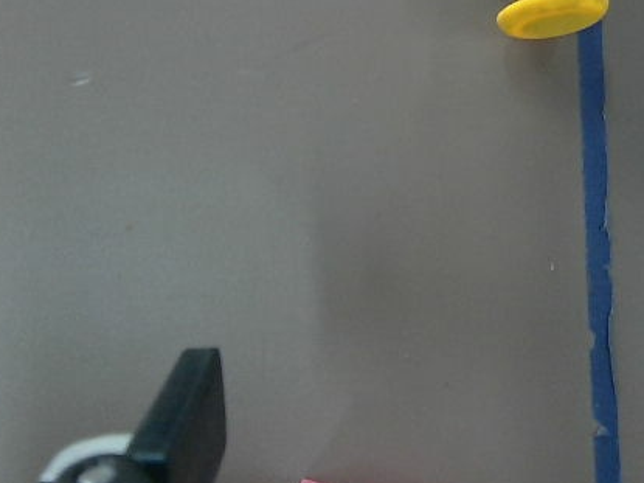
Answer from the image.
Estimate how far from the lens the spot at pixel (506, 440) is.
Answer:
26.8cm.
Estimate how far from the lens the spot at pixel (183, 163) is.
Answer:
26.5cm.
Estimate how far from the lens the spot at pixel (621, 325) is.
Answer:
26.8cm.
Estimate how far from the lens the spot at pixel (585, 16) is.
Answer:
24.1cm.
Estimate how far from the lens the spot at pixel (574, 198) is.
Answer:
26.7cm.
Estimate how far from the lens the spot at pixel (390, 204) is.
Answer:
26.6cm.
